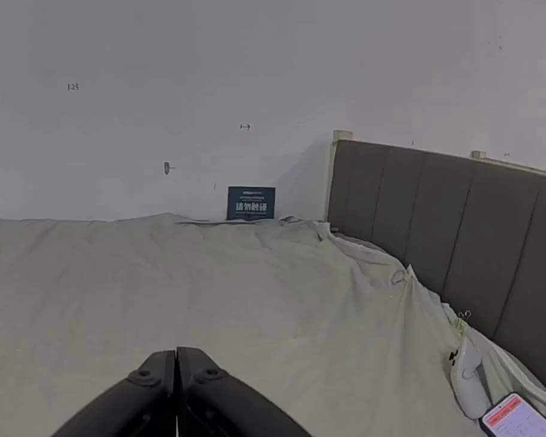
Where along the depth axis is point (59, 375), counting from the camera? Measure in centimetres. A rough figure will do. The camera is 36 centimetres from point (59, 375).
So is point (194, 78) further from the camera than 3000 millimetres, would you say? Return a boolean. False
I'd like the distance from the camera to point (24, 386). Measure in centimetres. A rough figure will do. It's about 32 centimetres away.
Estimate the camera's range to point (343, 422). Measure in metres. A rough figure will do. 0.37 metres from the camera.
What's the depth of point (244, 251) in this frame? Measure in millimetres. Depth: 871 millimetres.
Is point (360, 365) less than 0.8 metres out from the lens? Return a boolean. True
